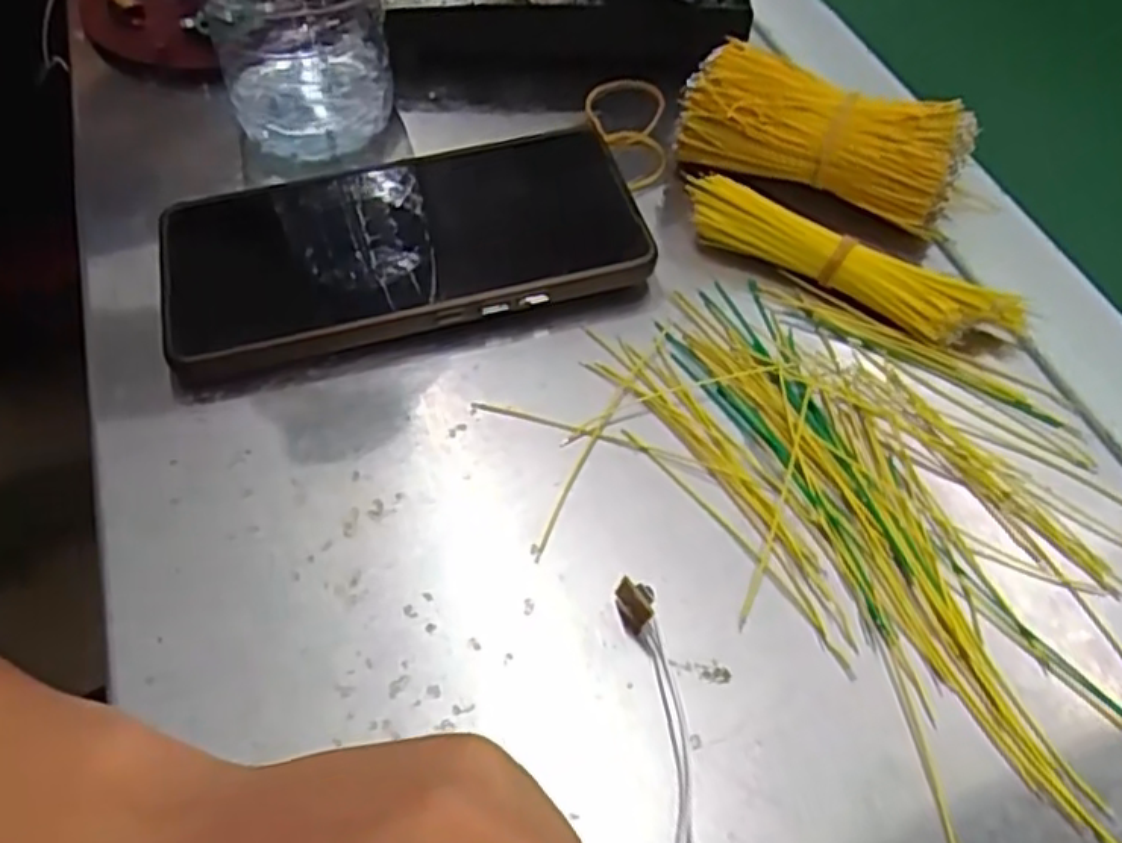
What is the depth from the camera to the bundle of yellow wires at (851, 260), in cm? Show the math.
Edges: (685, 189), (1026, 329)
Physical size across the line of sight ≈ 12.5 cm
Apparent size = sqrt((1026 - 685)^2 + (329 - 189)^2) = 369 px
Focal length ≈ 900 px
Depth = focal length * physical size / apparent size = 900 * 12.5 / 369 = 30.5 cm
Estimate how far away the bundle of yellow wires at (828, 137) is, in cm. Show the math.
Edges: (683, 90), (958, 174)
Physical size across the line of sight ≈ 10.4 cm
Apparent size = sqrt((958 - 683)^2 + (174 - 90)^2) = 288 px
Depth = focal length * physical size / apparent size = 900 * 10.4 / 288 = 32.5 cm
